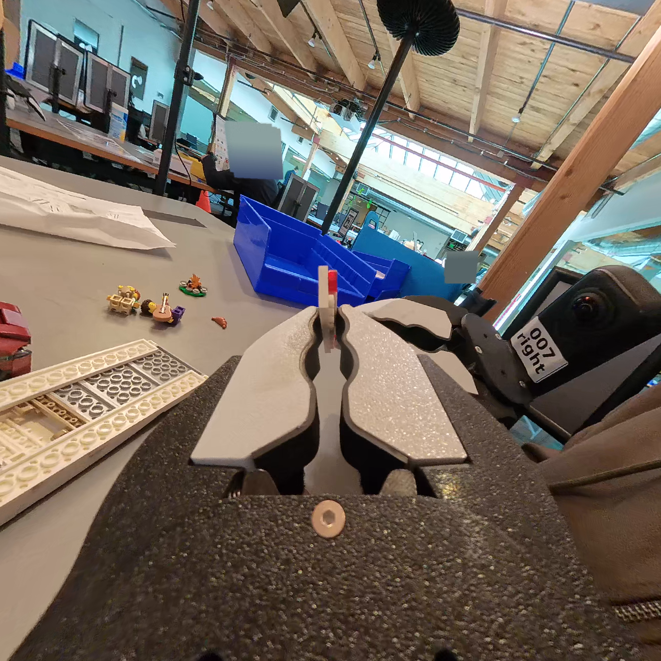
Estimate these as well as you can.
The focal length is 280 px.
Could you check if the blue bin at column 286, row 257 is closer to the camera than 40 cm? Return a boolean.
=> False
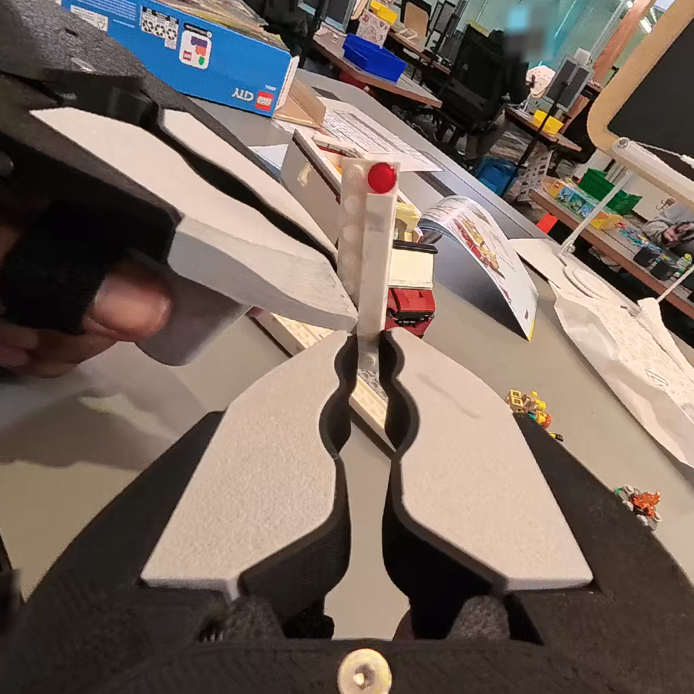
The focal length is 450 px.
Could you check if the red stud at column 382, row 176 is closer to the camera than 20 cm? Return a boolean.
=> True
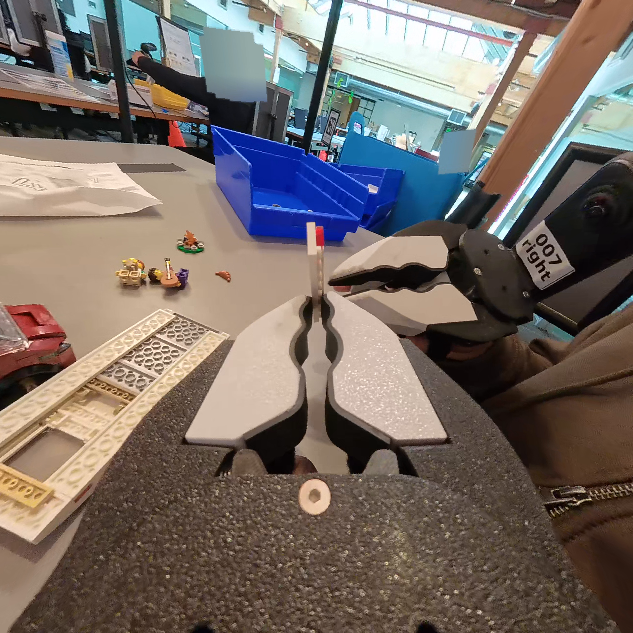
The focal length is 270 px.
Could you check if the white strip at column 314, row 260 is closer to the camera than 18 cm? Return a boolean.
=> True
